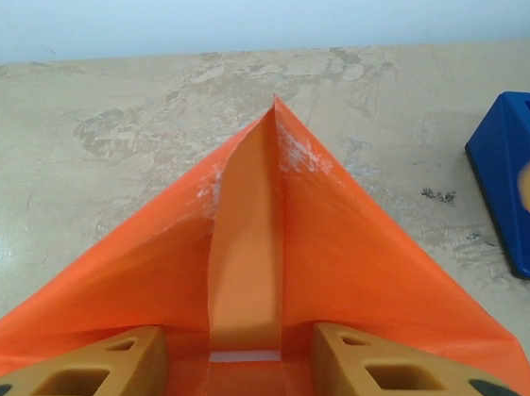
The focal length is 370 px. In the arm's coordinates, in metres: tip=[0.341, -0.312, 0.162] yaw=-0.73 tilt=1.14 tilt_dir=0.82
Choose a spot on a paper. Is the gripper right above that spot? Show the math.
Paper: at (332, 257)
Spot straight below the gripper: (236, 341)
Error right in the image ≈ 0.021 m
Error up in the image ≈ 0.011 m
Image right, in the arm's axes = (cos(yaw), sin(yaw)) = (cos(-0.73), sin(-0.73)) = (0.745, -0.667)
Image up, in the arm's axes = (-sin(yaw), cos(yaw)) = (0.667, 0.745)
Move = error right · image right + error up · image up = 0.021 · (0.745, -0.667) + 0.011 · (0.667, 0.745) = (0.023, -0.006) m
New position = tip + move = (0.341, -0.312) + (0.023, -0.006) = (0.364, -0.318) m
Length of the move = √(0.023² + (-0.006)²) = 0.024 m
Lined up (within 0.02 m)? 0.024 ≥ 0.02, so no
